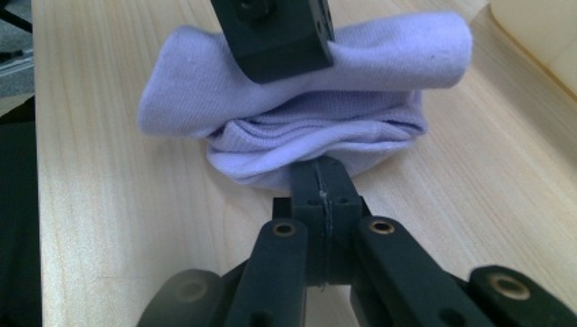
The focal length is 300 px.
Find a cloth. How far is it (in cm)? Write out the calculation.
Position in the image: (339, 112)
Edges: (138, 113), (421, 97)
Span in the image = sqrt((421 - 138)**2 + (113 - 97)**2) = 283 px
Actual span ~ 8.8 cm
Distance from the camera = focal length * actual span / span in the image = 300 * 8.8 / 283 = 9.3 cm
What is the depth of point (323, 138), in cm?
8.6
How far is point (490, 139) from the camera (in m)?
0.123
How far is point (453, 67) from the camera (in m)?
0.071
